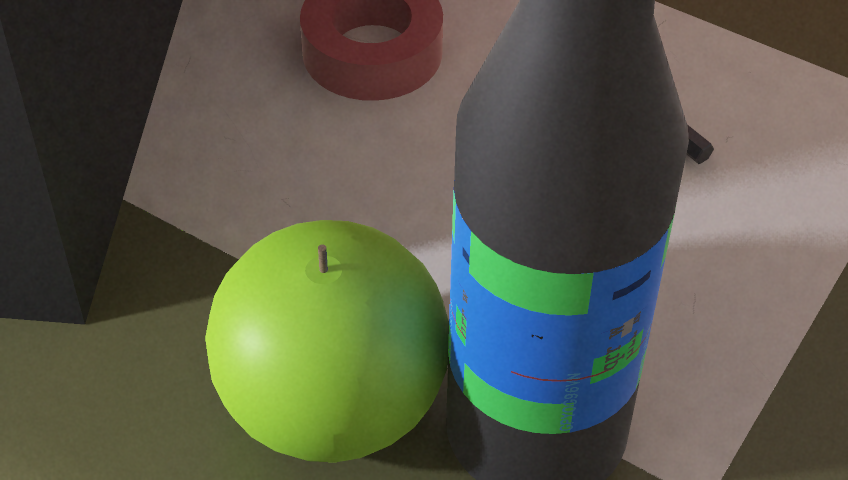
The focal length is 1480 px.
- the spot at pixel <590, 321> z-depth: 16 in
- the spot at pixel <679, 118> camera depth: 15 in
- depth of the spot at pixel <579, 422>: 17 in
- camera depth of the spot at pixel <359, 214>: 22 in
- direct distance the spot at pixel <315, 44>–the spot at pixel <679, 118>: 9 in
